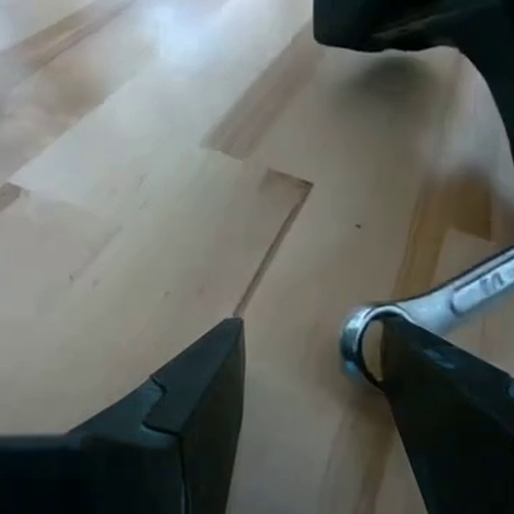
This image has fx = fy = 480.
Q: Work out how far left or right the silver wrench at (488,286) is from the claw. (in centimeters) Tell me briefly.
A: Something like 4.7 cm right.
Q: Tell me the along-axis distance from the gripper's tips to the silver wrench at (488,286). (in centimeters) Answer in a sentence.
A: The silver wrench at (488,286) is 1.9 cm ahead.
